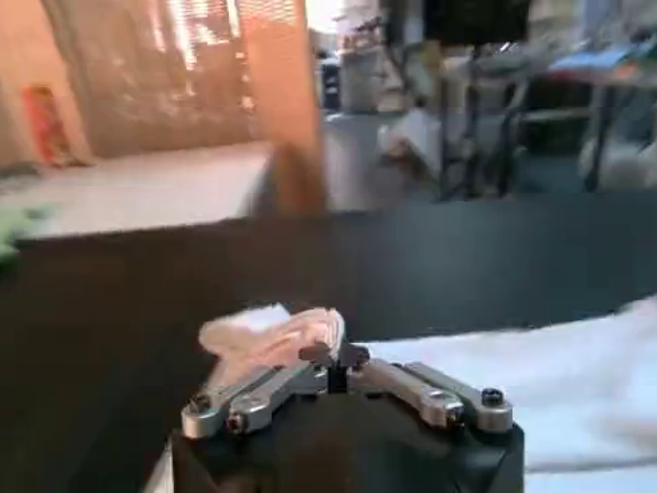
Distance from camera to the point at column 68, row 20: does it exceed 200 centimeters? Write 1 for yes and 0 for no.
0
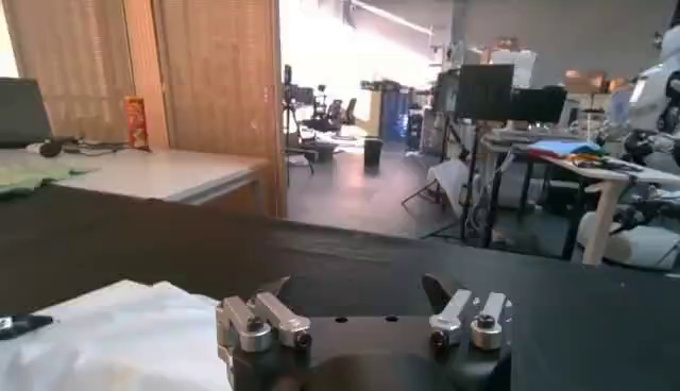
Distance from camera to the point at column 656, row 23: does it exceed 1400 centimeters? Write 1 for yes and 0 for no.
0
